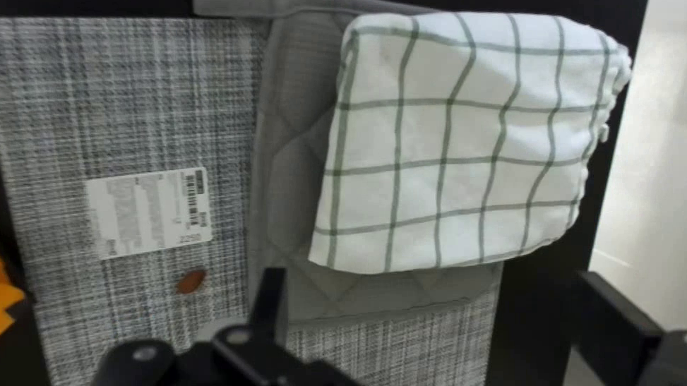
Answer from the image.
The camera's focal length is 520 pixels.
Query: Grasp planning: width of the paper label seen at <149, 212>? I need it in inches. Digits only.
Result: 1.7
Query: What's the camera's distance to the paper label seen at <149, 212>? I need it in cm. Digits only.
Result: 27.2
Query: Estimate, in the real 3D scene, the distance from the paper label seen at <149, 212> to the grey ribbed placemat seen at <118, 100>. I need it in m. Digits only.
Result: 0.059
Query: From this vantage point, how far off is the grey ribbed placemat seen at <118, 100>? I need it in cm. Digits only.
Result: 24.7
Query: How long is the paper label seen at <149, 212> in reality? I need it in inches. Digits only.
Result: 2.4
